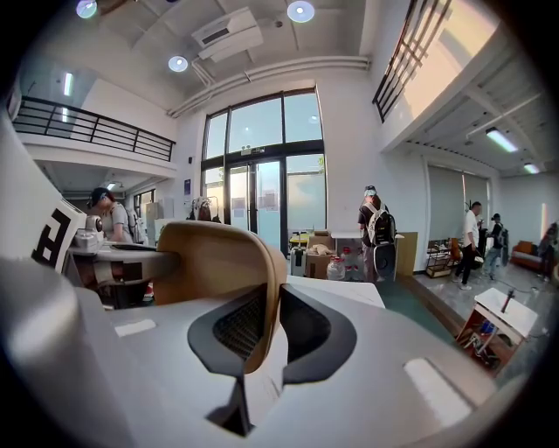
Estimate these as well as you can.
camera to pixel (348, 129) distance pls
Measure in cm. It's about 217.4 cm away.
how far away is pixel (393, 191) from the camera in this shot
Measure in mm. 2031 mm, roughly.
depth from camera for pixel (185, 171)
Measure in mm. Its depth is about 3252 mm.
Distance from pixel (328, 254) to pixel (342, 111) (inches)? Close to 112.8 in.
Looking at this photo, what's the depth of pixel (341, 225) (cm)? 238.8 cm from the camera.
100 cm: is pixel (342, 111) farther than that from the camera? yes
